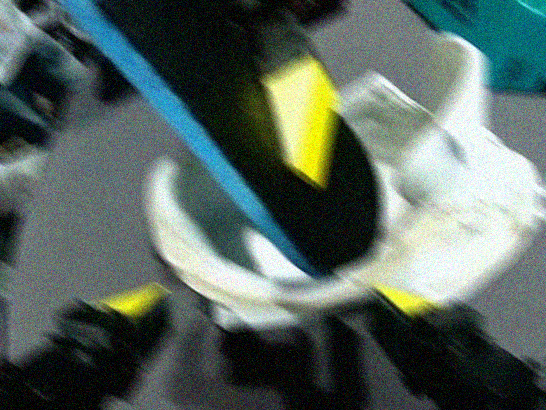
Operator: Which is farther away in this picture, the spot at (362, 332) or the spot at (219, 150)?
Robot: the spot at (362, 332)
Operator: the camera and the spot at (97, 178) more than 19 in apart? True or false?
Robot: false
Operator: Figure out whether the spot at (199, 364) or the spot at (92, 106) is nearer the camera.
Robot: the spot at (199, 364)
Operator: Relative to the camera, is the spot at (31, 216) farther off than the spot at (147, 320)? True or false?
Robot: true
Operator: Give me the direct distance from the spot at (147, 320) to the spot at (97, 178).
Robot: 9.2 in
